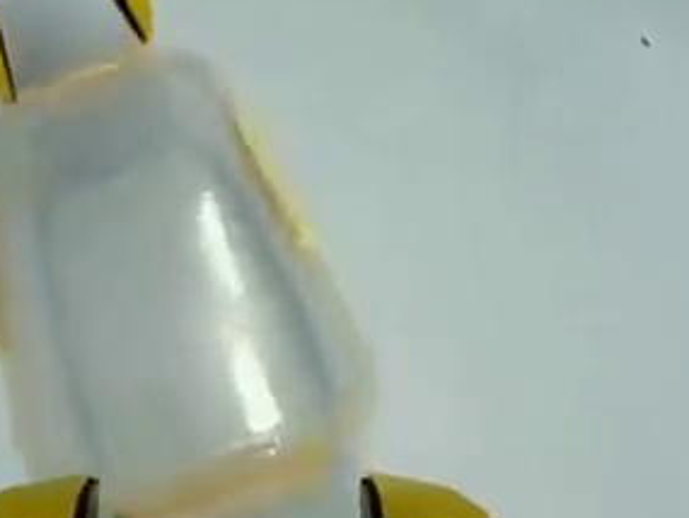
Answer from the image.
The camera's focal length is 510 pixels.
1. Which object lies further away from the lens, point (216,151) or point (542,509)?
point (216,151)
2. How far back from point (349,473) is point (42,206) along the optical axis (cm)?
roughly 4 centimeters
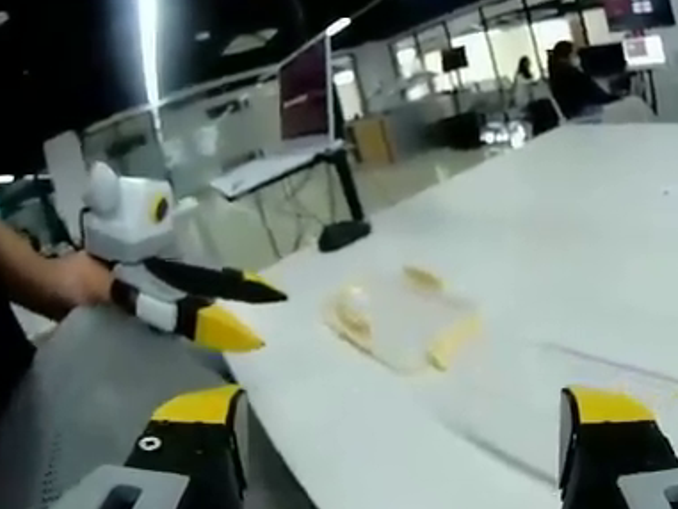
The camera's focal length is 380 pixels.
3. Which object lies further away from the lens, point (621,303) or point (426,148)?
point (426,148)
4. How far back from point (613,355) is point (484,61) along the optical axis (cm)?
roughly 414 centimeters
